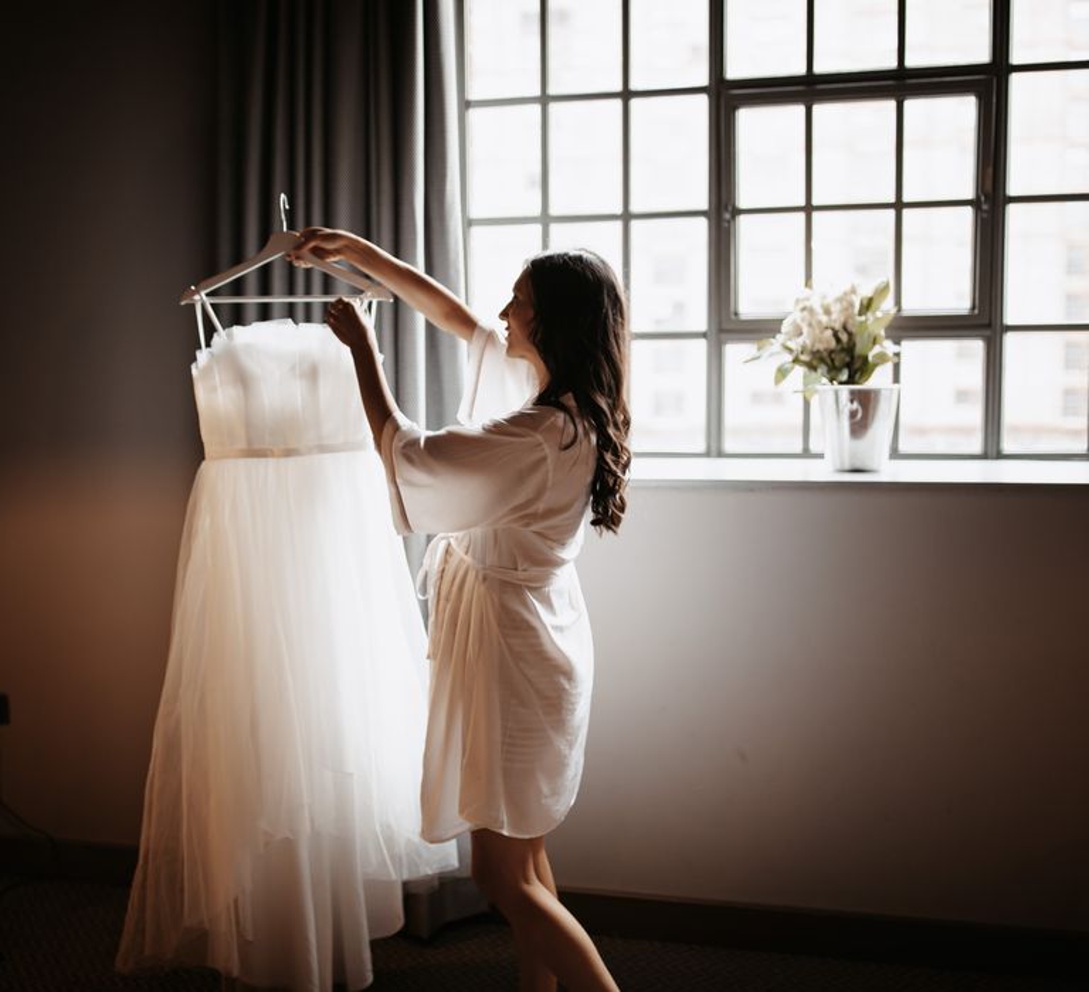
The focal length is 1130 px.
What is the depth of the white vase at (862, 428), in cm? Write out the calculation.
Edges: (858, 385), (858, 472)
Actual span ≈ 18.7 cm
Span in the image = 472 - 385 = 87 px
Distance from the camera = focal length · actual span / span in the image = 1130 · 18.7 / 87 = 242.9 cm
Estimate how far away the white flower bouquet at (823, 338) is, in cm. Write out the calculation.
Edges: (750, 354), (898, 354)
Actual span ≈ 31.6 cm
Span in the image = 898 - 750 = 148 px
Distance from the camera = focal length · actual span / span in the image = 1130 · 31.6 / 148 = 241.3 cm
